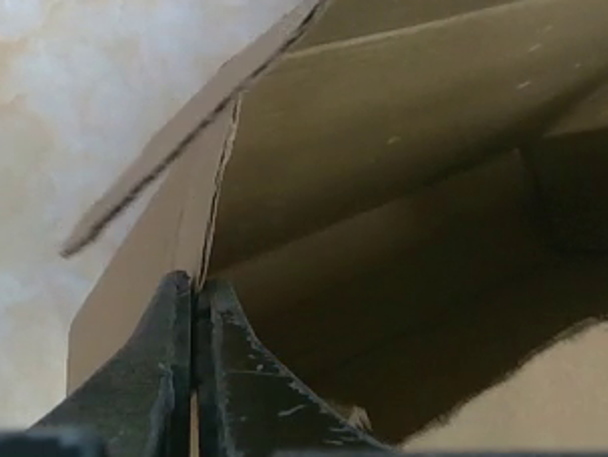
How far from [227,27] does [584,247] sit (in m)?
0.197

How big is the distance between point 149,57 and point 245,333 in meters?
0.284

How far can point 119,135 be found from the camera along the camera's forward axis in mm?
363

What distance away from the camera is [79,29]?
36.4 cm

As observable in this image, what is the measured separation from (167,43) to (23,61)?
70 mm

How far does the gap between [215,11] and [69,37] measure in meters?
0.074

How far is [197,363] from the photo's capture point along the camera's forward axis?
105 millimetres

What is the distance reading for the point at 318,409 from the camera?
8.8cm

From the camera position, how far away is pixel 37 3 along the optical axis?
14.14 inches

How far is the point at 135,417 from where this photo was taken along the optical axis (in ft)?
0.271

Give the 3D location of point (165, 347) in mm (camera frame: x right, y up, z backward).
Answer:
(-19, -16, -106)

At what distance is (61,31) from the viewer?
0.361m

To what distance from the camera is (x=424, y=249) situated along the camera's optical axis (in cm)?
36.3

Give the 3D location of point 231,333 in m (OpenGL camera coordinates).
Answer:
(-0.011, -0.015, -0.114)

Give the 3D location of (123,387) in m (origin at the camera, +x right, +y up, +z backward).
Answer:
(-0.021, -0.019, -0.092)

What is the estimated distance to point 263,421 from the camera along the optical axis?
0.083 metres

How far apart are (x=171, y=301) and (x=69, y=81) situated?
26.1cm
